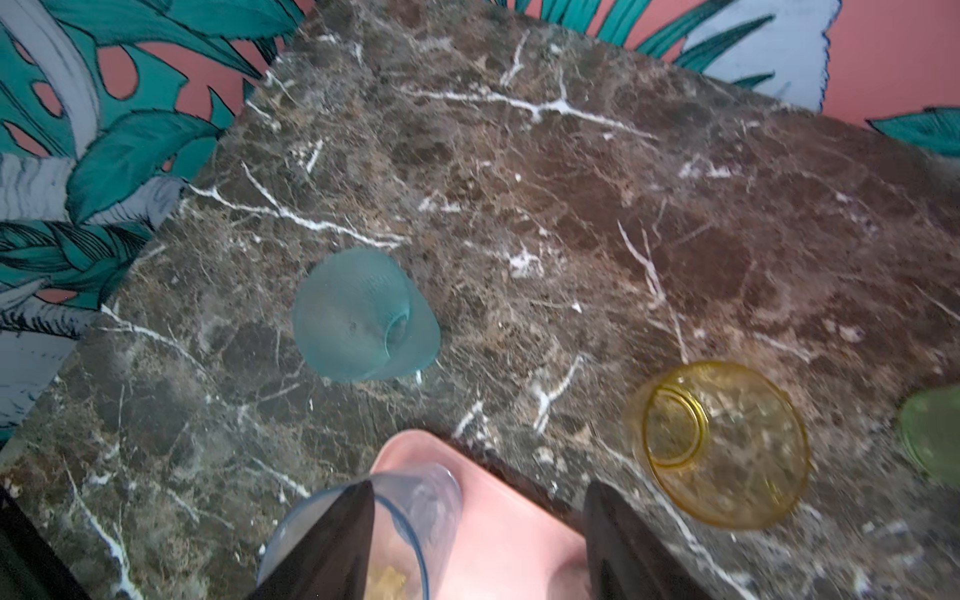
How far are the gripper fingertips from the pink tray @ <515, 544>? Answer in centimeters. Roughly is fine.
22
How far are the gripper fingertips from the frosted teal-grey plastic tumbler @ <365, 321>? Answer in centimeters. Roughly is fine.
14
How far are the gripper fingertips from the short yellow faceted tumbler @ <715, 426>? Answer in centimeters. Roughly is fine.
26
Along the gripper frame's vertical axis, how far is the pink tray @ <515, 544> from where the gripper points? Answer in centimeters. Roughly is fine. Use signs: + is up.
-19
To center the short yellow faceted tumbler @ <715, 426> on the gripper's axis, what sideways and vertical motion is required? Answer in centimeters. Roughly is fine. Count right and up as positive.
19, -11
